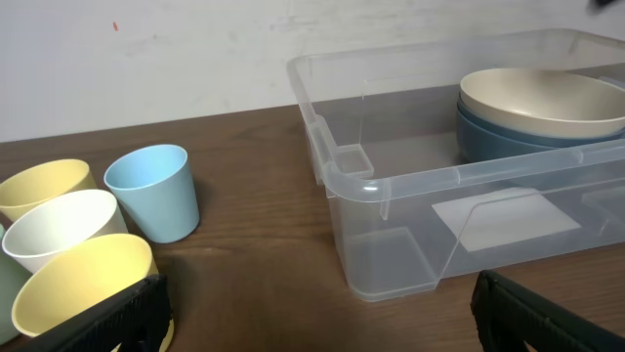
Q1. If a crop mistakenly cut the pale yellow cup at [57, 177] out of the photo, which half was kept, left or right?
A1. Right

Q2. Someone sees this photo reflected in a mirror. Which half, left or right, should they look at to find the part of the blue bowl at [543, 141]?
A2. Left

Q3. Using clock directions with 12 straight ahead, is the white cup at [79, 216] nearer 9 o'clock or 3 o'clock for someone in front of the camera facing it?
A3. 3 o'clock

